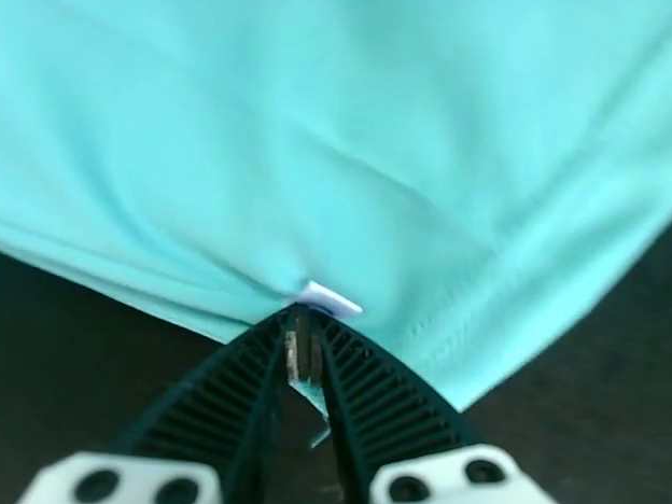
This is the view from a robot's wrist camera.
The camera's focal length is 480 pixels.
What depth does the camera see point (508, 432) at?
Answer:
147 millimetres.
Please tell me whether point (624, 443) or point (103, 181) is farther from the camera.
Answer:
Point (624, 443).
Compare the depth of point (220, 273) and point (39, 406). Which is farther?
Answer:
Point (39, 406).
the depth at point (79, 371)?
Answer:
141 millimetres.
